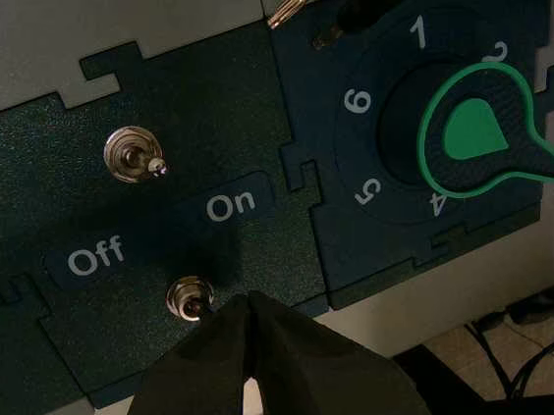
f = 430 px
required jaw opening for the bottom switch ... 16 mm.
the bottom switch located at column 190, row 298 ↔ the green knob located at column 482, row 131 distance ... 107 mm.
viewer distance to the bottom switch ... 146 mm.
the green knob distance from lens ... 130 mm.
